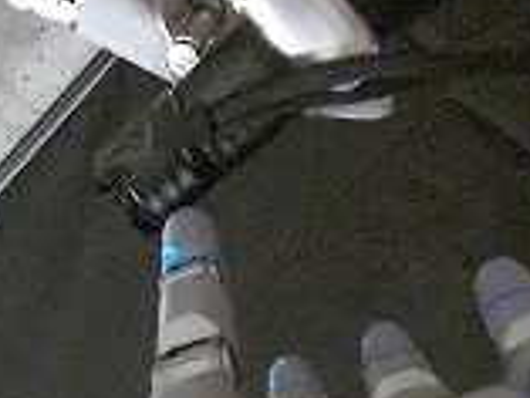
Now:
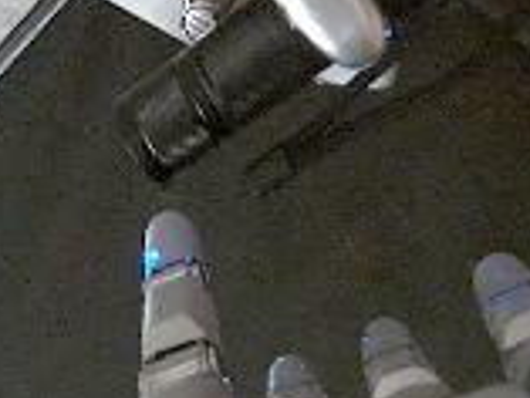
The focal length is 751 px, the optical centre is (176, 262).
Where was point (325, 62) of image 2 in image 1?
moved
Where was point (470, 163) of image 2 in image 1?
[465, 251]
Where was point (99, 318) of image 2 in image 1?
out of view
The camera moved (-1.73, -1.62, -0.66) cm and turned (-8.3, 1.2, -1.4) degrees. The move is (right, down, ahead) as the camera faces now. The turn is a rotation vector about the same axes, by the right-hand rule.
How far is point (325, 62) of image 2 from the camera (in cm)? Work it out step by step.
Same point in image 1: it moved, so can't triangulate
Depth by eye ≈ 20.5 cm
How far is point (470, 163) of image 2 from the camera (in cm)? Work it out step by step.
Same point in image 1: (465, 251)
Lens distortion: small, but non-square pixels can throw off triangulation
Depth by eye ≈ 60.2 cm
